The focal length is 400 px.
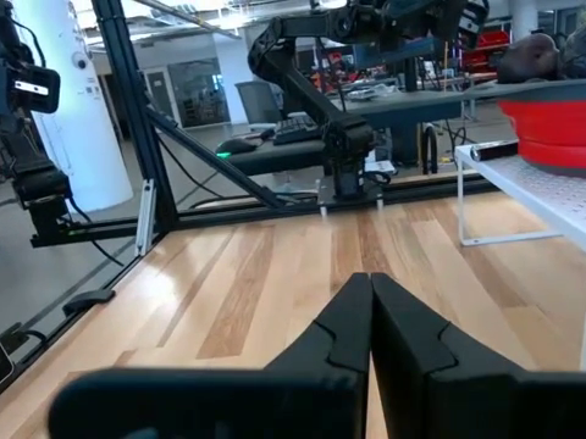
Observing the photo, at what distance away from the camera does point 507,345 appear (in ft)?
1.095

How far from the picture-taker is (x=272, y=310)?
0.462 meters

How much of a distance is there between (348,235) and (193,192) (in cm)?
38.8

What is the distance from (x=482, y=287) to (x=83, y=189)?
11.976ft

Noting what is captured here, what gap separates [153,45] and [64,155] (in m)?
1.347

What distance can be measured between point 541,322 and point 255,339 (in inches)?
11.06

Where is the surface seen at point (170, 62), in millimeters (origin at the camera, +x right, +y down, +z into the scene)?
(-1165, -1506, 3955)

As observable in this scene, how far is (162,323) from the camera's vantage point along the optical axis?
1.561ft

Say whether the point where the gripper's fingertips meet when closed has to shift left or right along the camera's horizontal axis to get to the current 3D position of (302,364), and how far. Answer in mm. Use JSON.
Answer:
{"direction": "left", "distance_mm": 20}

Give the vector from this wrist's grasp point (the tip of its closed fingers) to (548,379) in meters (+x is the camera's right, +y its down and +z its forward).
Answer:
(0.001, -0.005, -0.074)

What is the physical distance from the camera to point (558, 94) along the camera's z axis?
0.282 meters

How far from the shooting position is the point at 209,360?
1.295 ft

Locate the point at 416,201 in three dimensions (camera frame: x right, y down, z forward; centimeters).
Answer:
(23.6, -3.3, 73.6)

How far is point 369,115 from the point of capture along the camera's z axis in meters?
1.128

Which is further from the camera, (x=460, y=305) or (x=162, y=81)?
(x=162, y=81)

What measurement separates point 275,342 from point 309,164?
773 mm

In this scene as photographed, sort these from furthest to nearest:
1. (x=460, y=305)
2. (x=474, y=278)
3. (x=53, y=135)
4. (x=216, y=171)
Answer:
(x=53, y=135) → (x=216, y=171) → (x=474, y=278) → (x=460, y=305)

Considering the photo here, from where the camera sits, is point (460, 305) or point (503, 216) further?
point (503, 216)

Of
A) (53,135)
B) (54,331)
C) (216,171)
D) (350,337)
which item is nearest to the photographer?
(350,337)

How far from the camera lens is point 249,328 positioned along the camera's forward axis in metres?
0.435

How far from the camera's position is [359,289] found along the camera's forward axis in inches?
3.63

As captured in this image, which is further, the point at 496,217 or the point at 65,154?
the point at 65,154

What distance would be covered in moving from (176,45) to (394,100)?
3321 millimetres

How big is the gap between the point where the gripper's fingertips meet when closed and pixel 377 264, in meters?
0.432

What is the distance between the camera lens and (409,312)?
0.078 meters

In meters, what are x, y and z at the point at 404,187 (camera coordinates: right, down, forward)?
(0.224, -0.065, 0.778)

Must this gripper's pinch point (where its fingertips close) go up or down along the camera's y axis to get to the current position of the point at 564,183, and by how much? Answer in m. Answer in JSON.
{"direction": "up", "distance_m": 0.049}
